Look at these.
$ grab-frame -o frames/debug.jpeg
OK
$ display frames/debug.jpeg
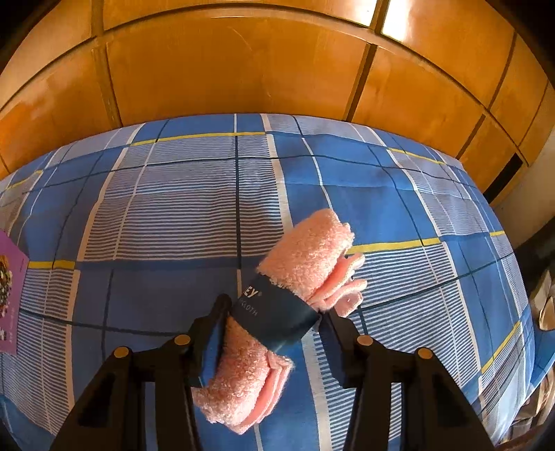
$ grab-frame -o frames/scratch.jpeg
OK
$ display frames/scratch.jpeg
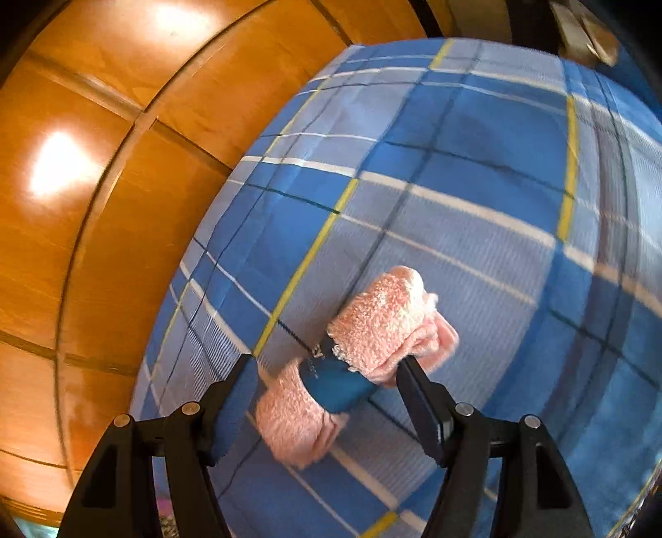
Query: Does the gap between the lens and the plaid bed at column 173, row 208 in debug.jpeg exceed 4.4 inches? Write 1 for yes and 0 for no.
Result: 1
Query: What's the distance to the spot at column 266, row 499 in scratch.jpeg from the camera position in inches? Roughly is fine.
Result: 6 inches.
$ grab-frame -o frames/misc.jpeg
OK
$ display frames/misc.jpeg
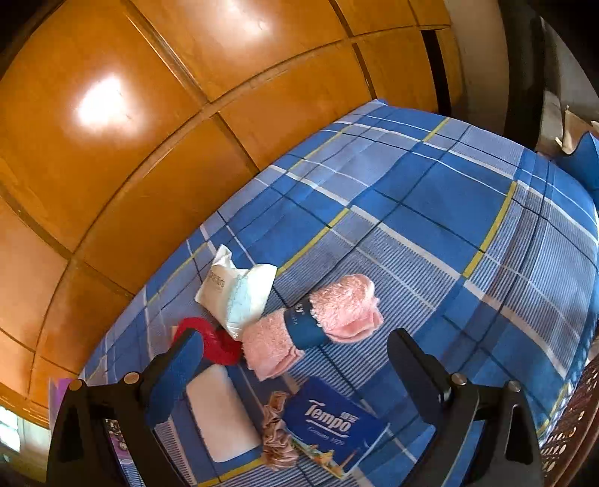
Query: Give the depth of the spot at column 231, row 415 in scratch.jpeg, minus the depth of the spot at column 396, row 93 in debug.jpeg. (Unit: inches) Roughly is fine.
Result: -7 inches.
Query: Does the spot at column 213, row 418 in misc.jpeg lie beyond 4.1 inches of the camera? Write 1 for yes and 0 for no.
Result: 1
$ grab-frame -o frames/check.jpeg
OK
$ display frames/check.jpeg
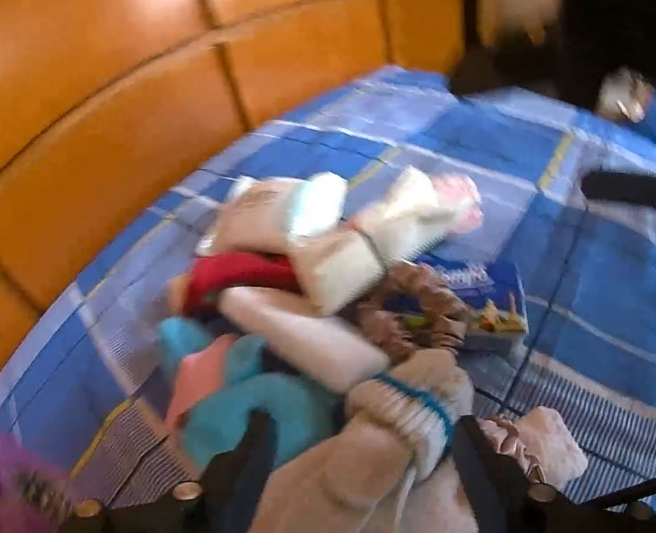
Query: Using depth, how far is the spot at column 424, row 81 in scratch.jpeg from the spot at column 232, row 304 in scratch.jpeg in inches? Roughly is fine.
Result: 12 inches.
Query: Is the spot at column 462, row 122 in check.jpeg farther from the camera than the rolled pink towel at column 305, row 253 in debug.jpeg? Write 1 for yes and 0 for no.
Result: 1
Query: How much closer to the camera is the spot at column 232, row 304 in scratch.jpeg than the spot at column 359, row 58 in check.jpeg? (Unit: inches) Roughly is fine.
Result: 15 inches.
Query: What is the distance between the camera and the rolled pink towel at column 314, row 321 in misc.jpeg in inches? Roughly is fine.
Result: 7 inches.
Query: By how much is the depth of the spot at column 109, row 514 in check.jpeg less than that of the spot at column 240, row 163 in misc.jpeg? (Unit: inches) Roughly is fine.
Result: 14 inches.
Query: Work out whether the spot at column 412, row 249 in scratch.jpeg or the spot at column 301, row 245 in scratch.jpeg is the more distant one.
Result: The spot at column 301, row 245 in scratch.jpeg.
